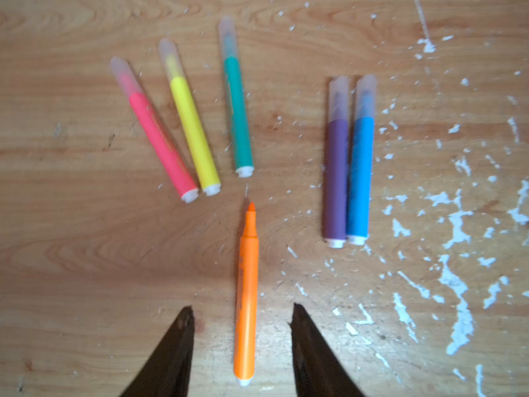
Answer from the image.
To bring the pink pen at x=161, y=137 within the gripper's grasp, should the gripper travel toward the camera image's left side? Yes.
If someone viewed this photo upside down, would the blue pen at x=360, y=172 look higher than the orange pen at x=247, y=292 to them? No.
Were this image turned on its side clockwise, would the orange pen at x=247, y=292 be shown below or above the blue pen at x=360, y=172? Above.
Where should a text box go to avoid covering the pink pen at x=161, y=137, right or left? Right.
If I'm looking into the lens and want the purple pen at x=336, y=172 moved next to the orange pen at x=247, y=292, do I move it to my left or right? Right.
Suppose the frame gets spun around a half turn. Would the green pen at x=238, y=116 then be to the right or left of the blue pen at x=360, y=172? Right.
